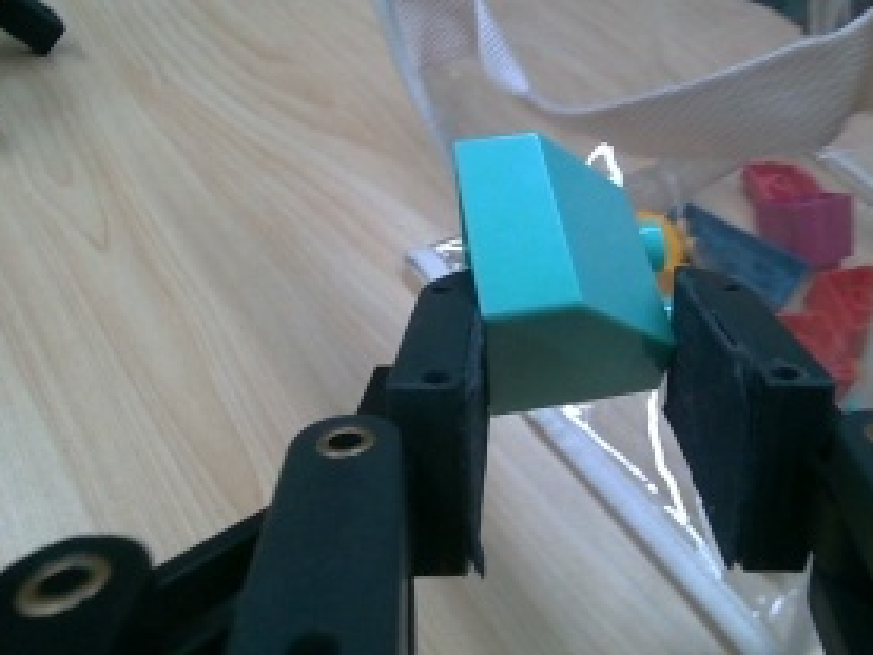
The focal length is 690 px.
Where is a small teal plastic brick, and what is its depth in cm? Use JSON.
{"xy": [577, 336], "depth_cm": 9.4}
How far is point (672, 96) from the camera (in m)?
0.144
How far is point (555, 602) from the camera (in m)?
0.203
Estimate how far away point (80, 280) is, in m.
0.264
